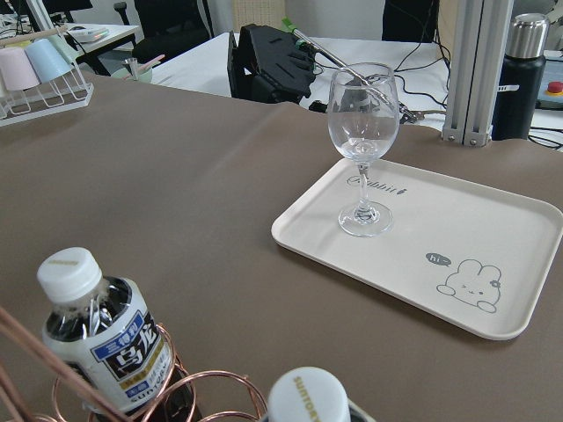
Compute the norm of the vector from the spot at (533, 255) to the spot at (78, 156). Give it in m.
Around 0.786 m.
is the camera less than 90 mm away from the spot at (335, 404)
No.
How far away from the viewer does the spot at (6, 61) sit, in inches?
Around 35.7 in.
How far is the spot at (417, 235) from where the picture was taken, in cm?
Around 50.0 cm.
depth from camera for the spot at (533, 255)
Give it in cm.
Around 45.0 cm.
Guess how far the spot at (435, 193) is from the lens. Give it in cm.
Around 55.4 cm.
